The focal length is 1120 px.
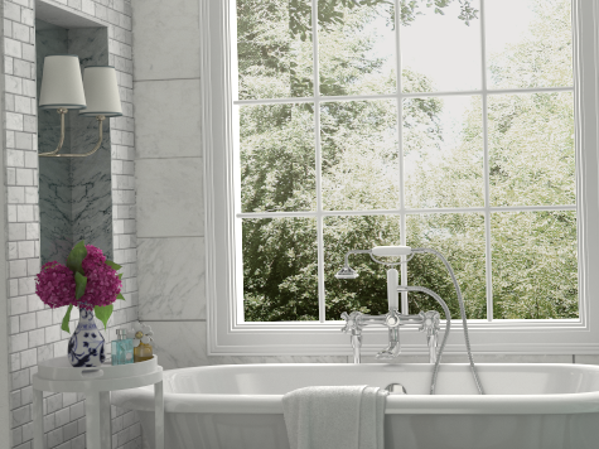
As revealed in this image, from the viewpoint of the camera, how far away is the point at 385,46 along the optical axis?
33.2 feet

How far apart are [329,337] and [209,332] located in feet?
1.84

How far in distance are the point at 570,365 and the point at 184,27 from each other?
231cm

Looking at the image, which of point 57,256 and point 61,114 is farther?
point 57,256

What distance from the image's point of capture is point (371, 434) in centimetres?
385

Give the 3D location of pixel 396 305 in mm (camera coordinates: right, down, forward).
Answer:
(420, 351, 4817)

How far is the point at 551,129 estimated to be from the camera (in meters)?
9.77

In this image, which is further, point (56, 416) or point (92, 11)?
point (92, 11)

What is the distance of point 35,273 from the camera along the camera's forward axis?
169 inches

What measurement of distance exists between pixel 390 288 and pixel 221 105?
116 centimetres

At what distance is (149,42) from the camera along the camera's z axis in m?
5.24

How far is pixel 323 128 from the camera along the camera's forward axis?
1026 cm

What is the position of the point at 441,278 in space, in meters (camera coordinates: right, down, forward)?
(1.29, 0.48, 10.02)

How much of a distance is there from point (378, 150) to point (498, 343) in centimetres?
540

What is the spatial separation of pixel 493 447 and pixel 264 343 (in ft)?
5.01

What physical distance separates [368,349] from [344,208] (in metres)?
5.26

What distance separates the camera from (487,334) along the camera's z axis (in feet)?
16.0

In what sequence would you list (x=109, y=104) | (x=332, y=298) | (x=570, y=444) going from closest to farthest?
(x=570, y=444)
(x=109, y=104)
(x=332, y=298)

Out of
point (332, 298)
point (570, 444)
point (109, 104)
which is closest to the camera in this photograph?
point (570, 444)

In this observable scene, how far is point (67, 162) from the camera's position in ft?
16.4

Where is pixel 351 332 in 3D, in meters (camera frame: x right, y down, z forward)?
(0.23, 0.47, 4.87)

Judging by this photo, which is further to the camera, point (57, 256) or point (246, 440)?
point (57, 256)

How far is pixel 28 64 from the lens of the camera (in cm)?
426
